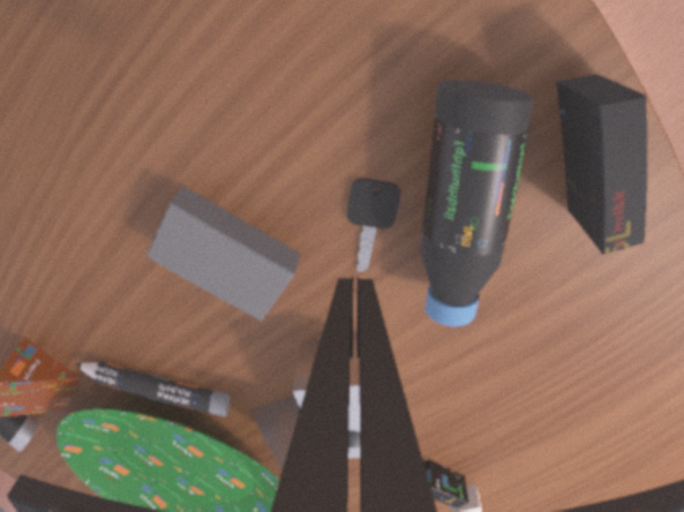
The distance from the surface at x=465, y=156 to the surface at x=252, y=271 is 5.2in.
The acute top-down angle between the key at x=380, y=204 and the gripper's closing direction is 81°.
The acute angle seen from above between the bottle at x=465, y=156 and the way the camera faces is 4°.
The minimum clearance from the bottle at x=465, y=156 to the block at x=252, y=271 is 2.7in.
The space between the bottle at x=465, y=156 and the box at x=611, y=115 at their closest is 0.9in.
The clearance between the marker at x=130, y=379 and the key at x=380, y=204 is 6.1in.
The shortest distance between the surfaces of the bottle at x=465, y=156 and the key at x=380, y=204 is 0.6in.
